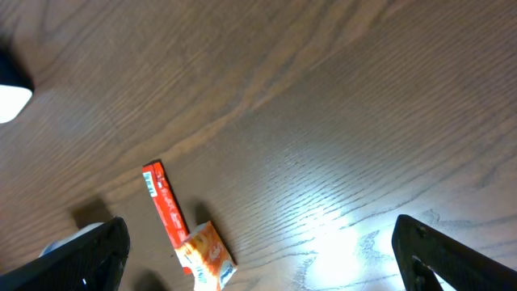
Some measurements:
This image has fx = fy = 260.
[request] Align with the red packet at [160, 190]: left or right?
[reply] left
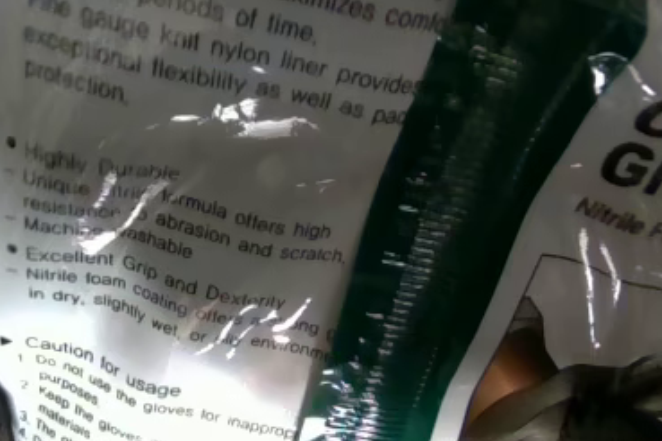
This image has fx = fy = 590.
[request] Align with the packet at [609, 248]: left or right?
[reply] right
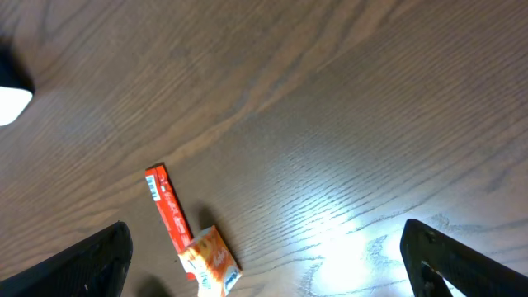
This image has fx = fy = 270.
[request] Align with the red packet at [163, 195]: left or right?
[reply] left
